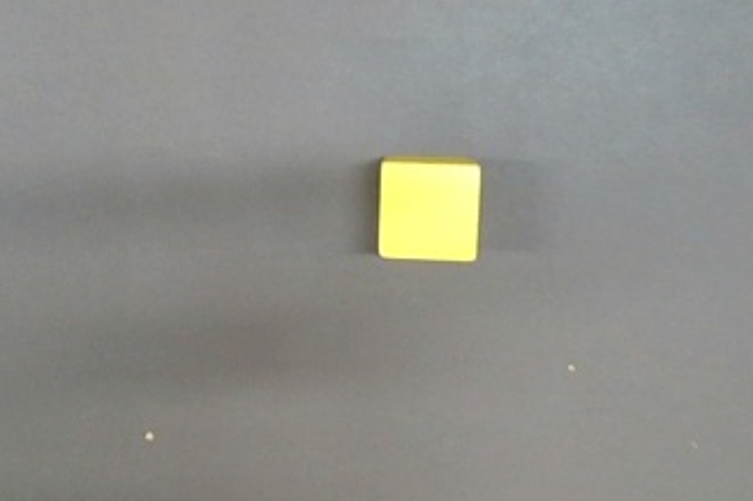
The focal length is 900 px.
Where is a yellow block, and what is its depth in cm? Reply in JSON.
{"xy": [426, 211], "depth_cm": 45.3}
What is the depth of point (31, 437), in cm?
52.8
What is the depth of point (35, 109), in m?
0.501
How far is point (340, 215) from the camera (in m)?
0.497
